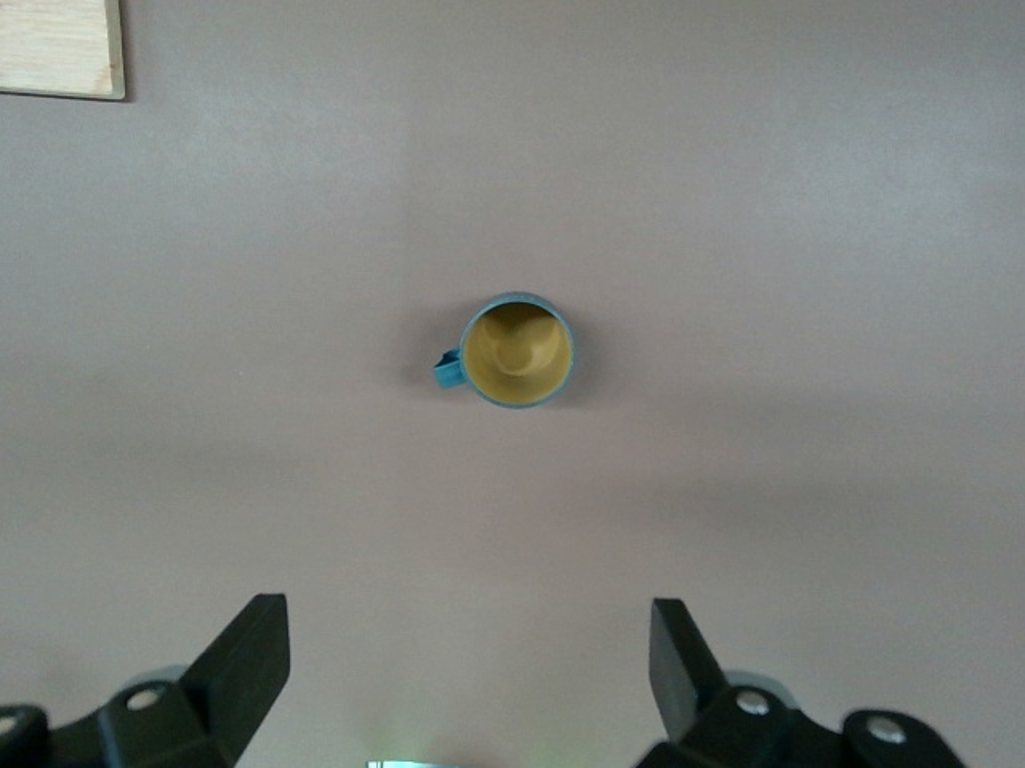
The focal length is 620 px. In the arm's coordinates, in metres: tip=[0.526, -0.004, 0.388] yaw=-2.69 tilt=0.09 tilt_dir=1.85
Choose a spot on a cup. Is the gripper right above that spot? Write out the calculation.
Cup: at (514, 356)
Spot straight below the gripper: (506, 363)
Offset right in the image ≈ 0.007 m
Offset up in the image ≈ 0.008 m
Image right, in the arm's axes = (cos(yaw), sin(yaw)) = (cos(-2.69), sin(-2.69)) = (-0.900, -0.436)
Image up, in the arm's axes = (-sin(yaw), cos(yaw)) = (0.436, -0.900)
Move = offset right × image right + offset up × image up = 0.007 × (-0.900, -0.436) + 0.008 × (0.436, -0.900) = (-0.003, -0.010) m
Goal = tip + move = (0.526, -0.004) + (-0.003, -0.010) = (0.523, -0.014) m
Distance to move = √((-0.003)² + (-0.010)²) = 0.010 m
Lined up (within 0.02 m)? 0.010 < 0.02, so yes
